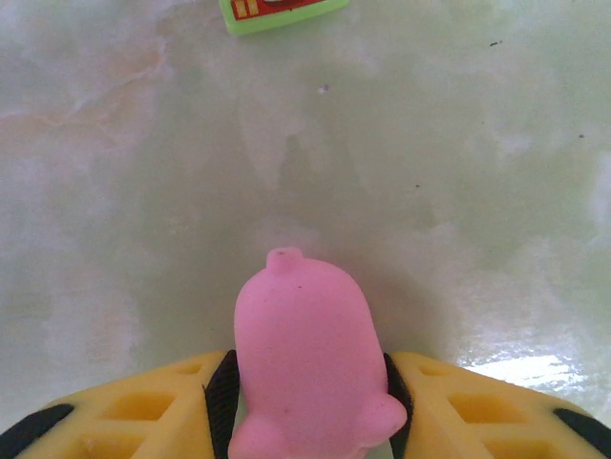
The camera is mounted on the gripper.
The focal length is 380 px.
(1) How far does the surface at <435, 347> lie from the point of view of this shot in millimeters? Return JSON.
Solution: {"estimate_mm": 94}
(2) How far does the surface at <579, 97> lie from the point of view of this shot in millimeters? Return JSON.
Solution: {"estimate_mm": 91}
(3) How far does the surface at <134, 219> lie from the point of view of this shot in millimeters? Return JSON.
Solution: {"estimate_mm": 97}
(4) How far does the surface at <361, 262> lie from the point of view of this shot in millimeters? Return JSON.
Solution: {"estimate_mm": 94}
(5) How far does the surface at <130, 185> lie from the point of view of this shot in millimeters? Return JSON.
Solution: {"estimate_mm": 97}
